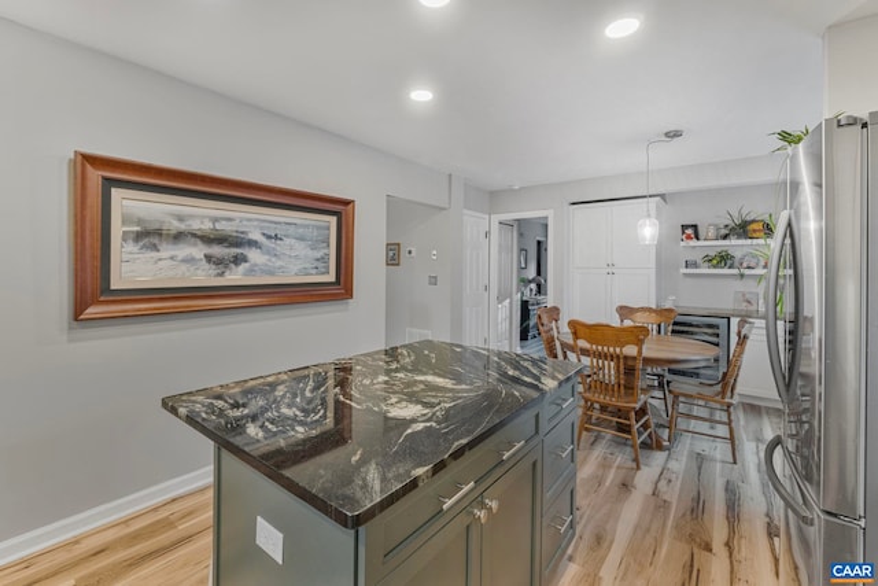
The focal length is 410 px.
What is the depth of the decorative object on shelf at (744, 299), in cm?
449.2
